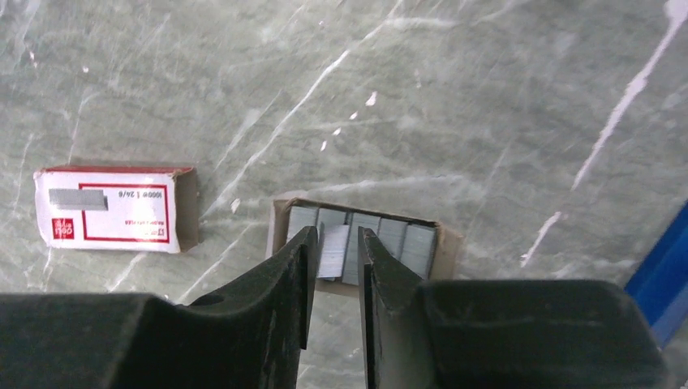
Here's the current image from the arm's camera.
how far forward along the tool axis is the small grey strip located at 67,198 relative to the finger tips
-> 1.9 cm
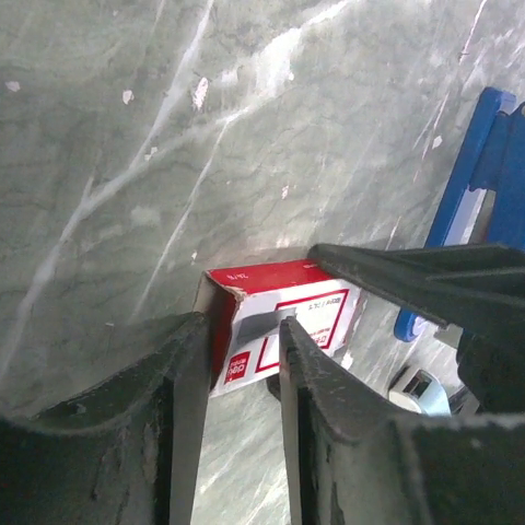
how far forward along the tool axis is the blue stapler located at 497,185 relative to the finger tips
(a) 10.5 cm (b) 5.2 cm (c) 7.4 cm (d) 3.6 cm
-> a
